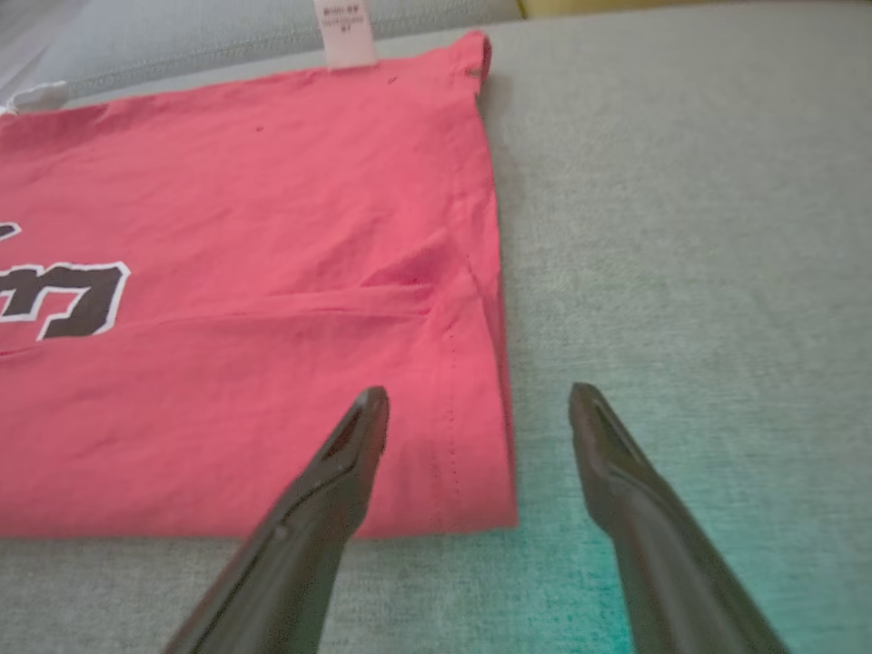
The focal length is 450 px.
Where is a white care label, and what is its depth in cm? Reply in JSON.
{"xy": [347, 55], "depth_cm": 22.6}
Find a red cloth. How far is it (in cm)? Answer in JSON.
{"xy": [222, 242], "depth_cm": 16.9}
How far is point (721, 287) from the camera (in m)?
0.146
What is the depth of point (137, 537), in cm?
12.3
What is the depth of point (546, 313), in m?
0.146
